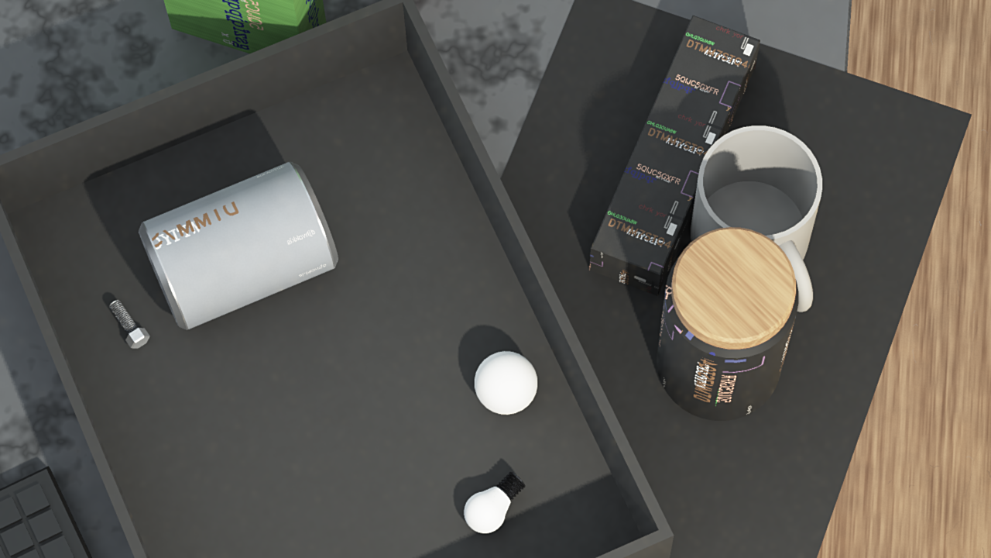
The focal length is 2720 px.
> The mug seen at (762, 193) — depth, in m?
About 1.79 m from the camera.
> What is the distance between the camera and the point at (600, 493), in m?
It's roughly 1.72 m from the lens.
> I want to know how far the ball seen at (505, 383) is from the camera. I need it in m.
Maybe 1.70 m.
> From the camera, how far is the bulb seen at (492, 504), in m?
I'd estimate 1.69 m.
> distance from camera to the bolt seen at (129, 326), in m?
The bolt seen at (129, 326) sits about 1.75 m away.
